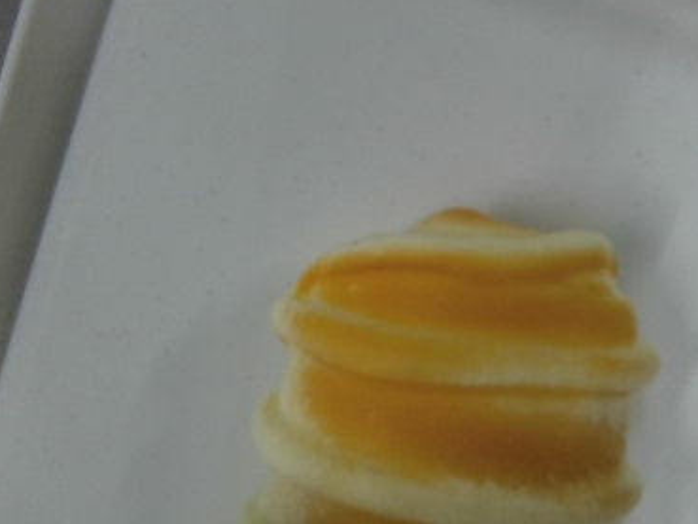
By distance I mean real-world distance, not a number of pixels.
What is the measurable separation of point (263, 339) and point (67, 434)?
1.78 inches

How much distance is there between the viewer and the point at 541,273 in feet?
0.45

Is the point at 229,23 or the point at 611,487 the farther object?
the point at 229,23

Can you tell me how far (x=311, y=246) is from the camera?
171 mm

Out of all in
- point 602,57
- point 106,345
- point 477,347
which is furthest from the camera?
point 106,345

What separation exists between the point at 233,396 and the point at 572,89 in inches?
3.51

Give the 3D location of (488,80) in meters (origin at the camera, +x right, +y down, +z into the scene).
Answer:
(0.026, -0.034, 0.161)

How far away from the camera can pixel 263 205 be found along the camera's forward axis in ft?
0.56

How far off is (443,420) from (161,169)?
0.08m

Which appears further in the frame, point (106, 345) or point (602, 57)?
point (106, 345)

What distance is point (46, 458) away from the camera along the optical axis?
185mm

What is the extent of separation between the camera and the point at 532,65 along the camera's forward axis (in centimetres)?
16.0

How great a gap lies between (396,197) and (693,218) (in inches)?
2.23

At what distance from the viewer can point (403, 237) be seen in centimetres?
13.8

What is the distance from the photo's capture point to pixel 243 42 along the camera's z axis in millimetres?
166

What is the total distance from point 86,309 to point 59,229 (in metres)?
0.02

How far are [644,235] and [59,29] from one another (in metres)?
0.12

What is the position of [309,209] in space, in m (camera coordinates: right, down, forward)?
(-0.008, -0.010, 0.170)

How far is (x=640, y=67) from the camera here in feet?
0.52

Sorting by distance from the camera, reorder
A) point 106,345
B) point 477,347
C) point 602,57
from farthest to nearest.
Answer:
point 106,345 > point 602,57 > point 477,347

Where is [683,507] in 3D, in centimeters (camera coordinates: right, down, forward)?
(6.6, 4.9, 16.9)

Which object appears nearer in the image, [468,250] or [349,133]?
[468,250]

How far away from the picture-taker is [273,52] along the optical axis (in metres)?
0.17
